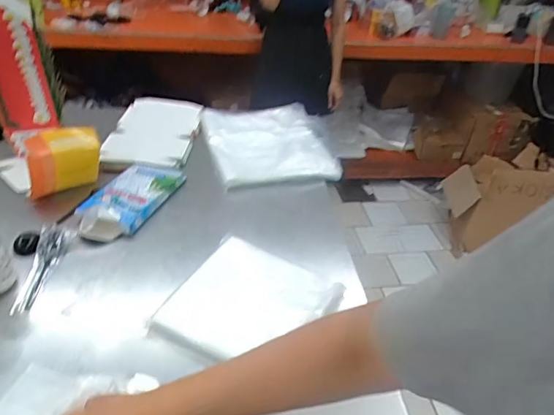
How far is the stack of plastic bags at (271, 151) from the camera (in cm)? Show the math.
Edge pixels: (209, 149), (327, 140)
True size ≈ 28.7 cm
Size in pixels = √((327 − 209)² + (149 − 140)²) = 118 px
Focal length ≈ 440 px
Distance = focal length × true size ÷ size in pixels = 440 × 28.7 ÷ 118 = 107.0 cm
